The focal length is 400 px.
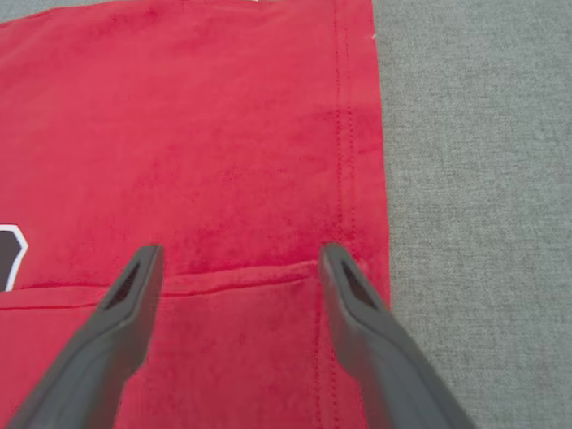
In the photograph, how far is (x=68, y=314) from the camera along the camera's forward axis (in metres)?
0.14

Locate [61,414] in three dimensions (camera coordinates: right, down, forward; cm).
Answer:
(-3.4, 3.1, 5.8)

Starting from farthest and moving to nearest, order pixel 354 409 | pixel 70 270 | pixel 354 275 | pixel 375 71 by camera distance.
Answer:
pixel 375 71, pixel 70 270, pixel 354 409, pixel 354 275

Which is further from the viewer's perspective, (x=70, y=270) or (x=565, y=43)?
(x=565, y=43)

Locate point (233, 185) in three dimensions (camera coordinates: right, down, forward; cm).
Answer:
(-2.1, -1.1, 15.8)

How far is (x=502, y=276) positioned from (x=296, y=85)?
0.359 ft

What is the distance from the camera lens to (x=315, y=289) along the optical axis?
0.452 ft

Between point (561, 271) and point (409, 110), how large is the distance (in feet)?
0.27

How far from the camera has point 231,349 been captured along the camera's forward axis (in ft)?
0.43

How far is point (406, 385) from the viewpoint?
0.07 m

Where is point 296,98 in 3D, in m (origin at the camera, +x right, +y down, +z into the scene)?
(0.004, -0.050, 0.172)

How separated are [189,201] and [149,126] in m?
0.04

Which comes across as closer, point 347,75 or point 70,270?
point 70,270

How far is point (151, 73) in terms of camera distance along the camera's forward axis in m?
0.18

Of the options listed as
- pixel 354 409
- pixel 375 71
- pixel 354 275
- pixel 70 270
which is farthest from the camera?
pixel 375 71

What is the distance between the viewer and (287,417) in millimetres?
123

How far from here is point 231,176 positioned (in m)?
0.16

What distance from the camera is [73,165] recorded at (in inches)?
6.49

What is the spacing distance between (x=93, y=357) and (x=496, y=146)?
161mm

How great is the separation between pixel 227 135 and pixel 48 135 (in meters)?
0.08

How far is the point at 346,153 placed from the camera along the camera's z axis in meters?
0.16

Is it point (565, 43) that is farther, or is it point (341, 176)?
point (565, 43)

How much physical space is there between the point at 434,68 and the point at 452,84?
0.036ft
